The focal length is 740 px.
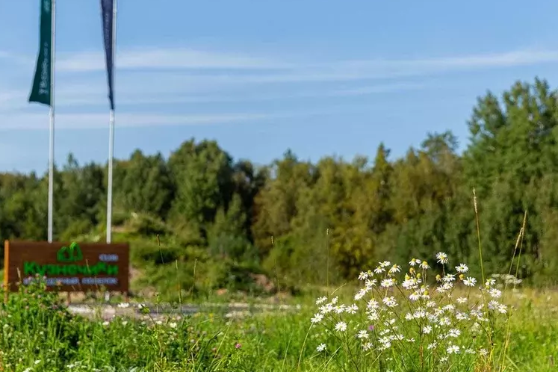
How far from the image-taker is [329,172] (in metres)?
43.8

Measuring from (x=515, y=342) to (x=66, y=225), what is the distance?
37.8 meters

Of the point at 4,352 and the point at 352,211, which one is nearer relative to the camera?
the point at 4,352

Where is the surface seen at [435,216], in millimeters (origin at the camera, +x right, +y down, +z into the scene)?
(7632, 1475, 36414)

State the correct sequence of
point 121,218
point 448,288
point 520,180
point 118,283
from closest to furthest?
point 448,288, point 118,283, point 121,218, point 520,180

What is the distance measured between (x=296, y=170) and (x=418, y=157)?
768cm

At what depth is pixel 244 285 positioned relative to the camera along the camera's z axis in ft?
68.6

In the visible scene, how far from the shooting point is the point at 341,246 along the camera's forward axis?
131ft

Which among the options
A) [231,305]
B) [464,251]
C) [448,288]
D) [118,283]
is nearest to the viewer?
[448,288]

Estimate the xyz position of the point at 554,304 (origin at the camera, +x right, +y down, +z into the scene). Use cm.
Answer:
(346, 149, 943)

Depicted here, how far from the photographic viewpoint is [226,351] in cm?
545

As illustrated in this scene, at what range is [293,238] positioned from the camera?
4055 cm

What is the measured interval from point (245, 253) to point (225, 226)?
4.76 meters

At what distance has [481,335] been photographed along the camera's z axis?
4.58m

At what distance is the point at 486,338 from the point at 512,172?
3966cm

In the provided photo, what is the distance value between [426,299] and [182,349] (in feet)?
5.63

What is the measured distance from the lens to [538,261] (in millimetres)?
24593

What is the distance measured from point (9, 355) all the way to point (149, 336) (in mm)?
1120

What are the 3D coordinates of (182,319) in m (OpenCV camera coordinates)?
(-0.66, 0.92, 5.09)

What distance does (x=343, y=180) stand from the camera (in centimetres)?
4439

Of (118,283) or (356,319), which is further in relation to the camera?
(118,283)

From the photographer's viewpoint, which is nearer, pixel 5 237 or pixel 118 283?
pixel 118 283

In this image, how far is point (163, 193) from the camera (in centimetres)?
4415
